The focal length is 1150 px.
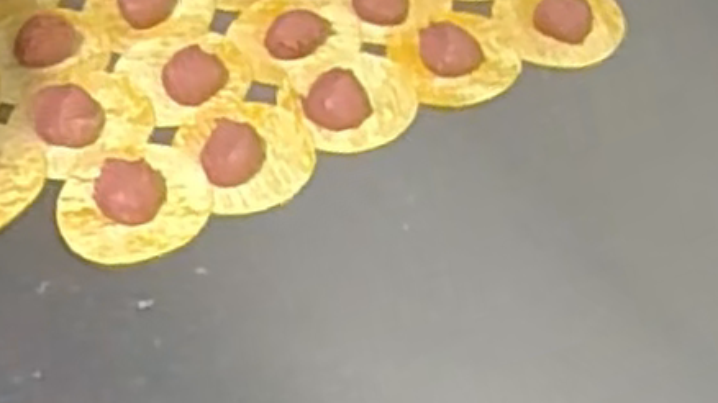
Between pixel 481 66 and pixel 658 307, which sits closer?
pixel 658 307

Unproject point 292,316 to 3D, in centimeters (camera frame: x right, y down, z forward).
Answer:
(-3.5, 6.0, 59.8)

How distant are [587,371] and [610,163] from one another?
13.4 centimetres

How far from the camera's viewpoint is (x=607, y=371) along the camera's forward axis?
0.580 meters

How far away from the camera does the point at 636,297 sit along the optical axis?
1.985 ft

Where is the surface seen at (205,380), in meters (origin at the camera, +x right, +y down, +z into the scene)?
(-0.077, 0.090, 0.573)

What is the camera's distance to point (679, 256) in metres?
0.620

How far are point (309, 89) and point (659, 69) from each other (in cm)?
21.2

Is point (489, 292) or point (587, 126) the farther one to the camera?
point (587, 126)

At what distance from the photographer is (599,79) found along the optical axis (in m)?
0.699

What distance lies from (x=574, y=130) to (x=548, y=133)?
1.5cm

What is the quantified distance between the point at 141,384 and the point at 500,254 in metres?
0.200

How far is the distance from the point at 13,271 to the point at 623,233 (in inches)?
13.05

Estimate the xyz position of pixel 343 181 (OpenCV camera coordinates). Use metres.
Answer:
(-0.009, -0.012, 0.656)

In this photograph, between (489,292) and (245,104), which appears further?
(245,104)

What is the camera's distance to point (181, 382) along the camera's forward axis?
0.574 meters

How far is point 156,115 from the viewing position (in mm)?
690

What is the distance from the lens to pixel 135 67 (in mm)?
718

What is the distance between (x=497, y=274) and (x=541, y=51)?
0.177 metres

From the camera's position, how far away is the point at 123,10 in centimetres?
74.0

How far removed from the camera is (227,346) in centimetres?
58.7
